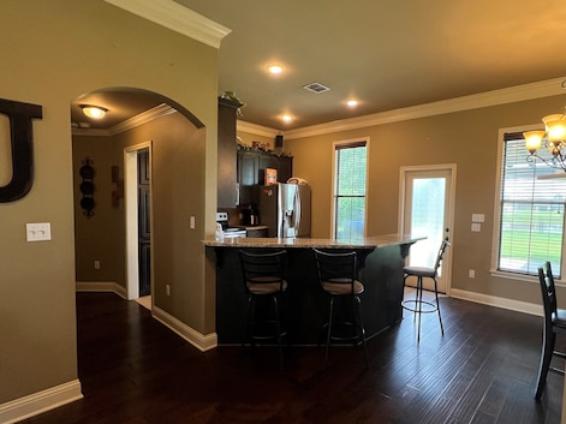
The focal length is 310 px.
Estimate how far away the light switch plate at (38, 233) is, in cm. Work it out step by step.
Endpoints: (25, 232), (51, 232)
Physical size ≈ 16.6 cm
Apparent size = 51 - 25 = 26 px
Depth = focal length × physical size / apparent size = 310 × 16.6 / 26 = 197.9 cm
